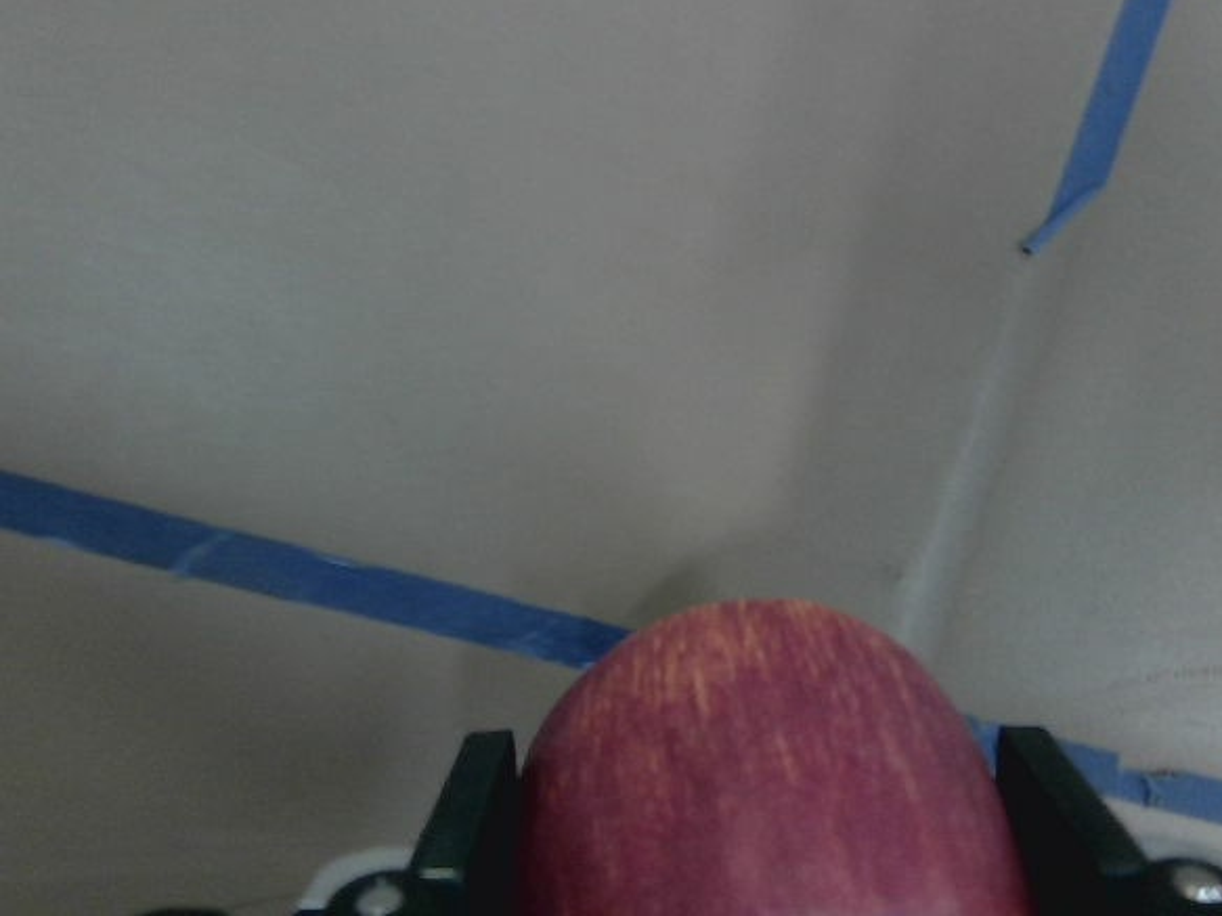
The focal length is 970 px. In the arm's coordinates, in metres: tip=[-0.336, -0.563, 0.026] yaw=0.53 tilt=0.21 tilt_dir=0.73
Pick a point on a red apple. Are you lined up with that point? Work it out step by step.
Red apple: pixel (757, 759)
Going straight down, the gripper lands at: (708, 697)
Gap right in the image ≈ -0.010 m (measured in the arm's xy plane; from this camera angle, the point appears right of the landing spot)
Gap up in the image ≈ 0.019 m (measured in the arm's xy plane; from this camera angle, the point appears below the landing spot)
Image right, in the arm's axes = (cos(yaw), sin(yaw)) = (cos(0.53), sin(0.53)) = (0.863, 0.506)
Image up, in the arm's axes = (-sin(yaw), cos(yaw)) = (-0.506, 0.863)
Move = gap right × image right + gap up × image up = -0.010 × (0.863, 0.506) + 0.019 × (-0.506, 0.863) = (-0.018, 0.011) m
Target = tip + move = (-0.336, -0.563) + (-0.018, 0.011) = (-0.354, -0.552) m
Distance to move = √((-0.018)² + 0.011²) = 0.021 m
Lined up (within 0.02 m)? 0.021 ≥ 0.02, so no
